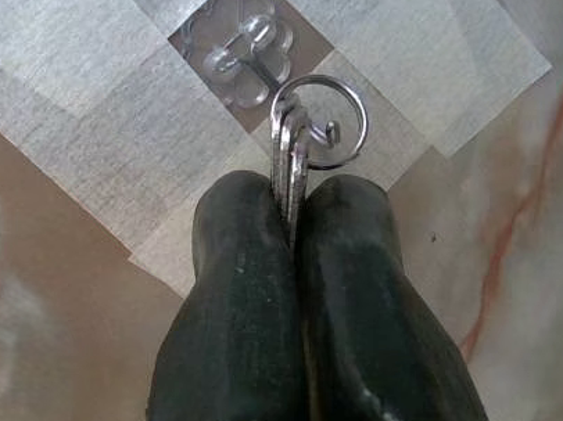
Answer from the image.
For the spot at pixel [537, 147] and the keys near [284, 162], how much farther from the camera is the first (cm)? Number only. 3
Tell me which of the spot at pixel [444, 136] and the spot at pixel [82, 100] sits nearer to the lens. spot at pixel [82, 100]
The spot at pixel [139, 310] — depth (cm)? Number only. 12
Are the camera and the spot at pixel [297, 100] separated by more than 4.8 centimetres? Yes
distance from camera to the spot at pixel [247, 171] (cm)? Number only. 12
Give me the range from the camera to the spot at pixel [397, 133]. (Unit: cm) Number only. 13
